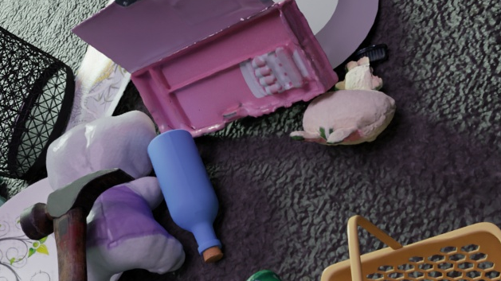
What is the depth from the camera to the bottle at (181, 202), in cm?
70.7
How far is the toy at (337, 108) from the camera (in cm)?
63.6
